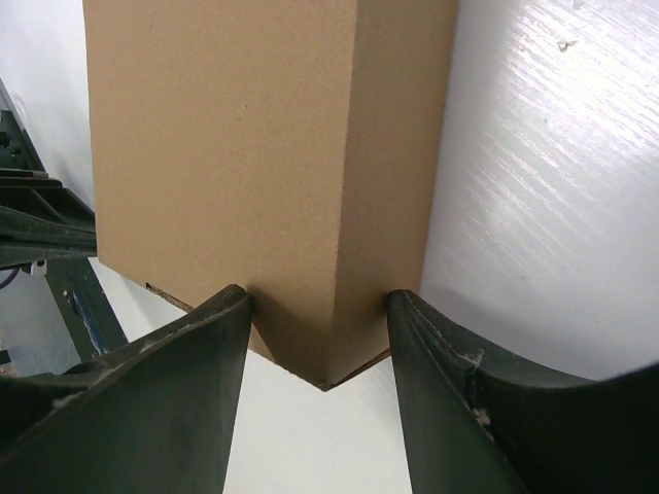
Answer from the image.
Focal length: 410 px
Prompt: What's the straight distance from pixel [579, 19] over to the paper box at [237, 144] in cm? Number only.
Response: 11.9

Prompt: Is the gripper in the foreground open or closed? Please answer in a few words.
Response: Partly open

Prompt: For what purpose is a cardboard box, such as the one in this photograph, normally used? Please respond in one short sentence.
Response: It is normally used for packing, storing or transporting goods.

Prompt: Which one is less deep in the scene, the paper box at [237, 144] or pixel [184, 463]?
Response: pixel [184, 463]

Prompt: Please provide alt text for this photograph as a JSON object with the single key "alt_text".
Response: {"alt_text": "A plain brown cardboard box on a white surface, with its corner between two dark gripper fingers."}

